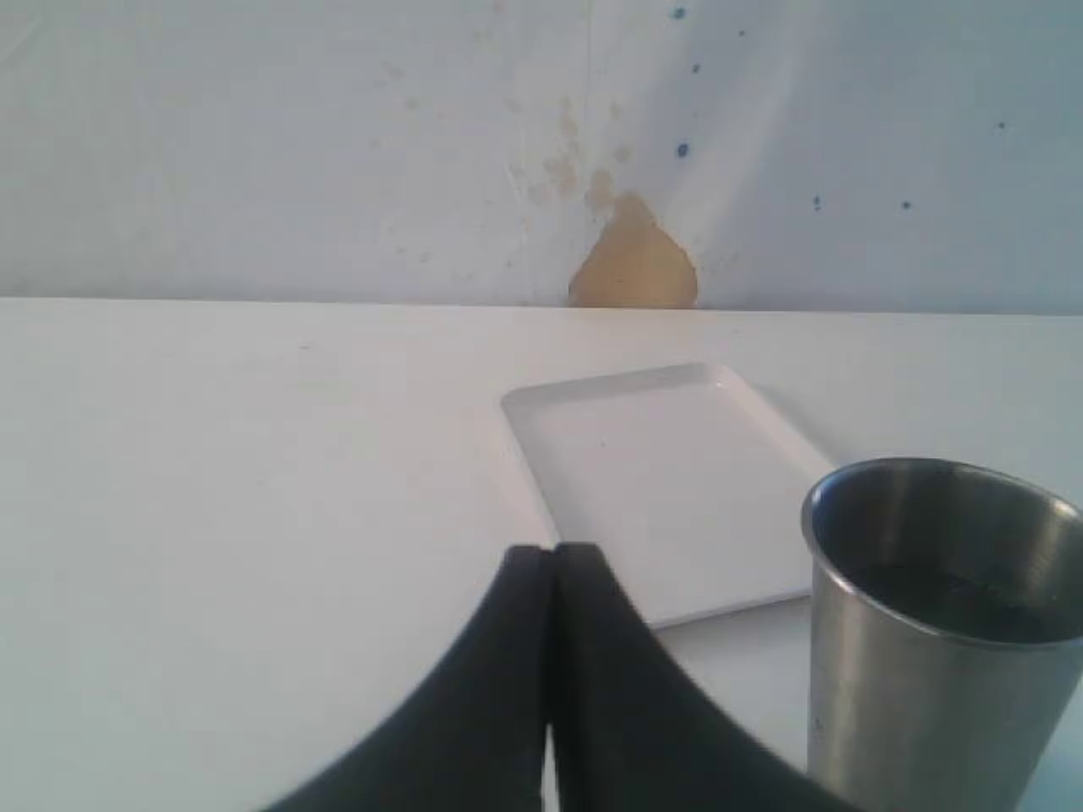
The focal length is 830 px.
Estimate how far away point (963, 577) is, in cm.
28.9
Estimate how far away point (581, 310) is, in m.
0.767
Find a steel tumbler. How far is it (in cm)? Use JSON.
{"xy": [940, 635], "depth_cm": 21.6}
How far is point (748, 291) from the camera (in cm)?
76.4
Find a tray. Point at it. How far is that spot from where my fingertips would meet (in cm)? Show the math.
Where the fingertips would meet: at (551, 590), depth ≈ 12.0 cm
Tray: at (669, 482), depth ≈ 51.2 cm
Forward = object depth - fingertip depth = 51.2 - 12.0 = 39.2 cm
Right of the fingertips ≈ 7.8 cm
Down from the fingertips ≈ 3.8 cm
Total distance = √(forward² + right² + down²) = √(39.2² + 7.8² + 3.8²) = 40.1 cm
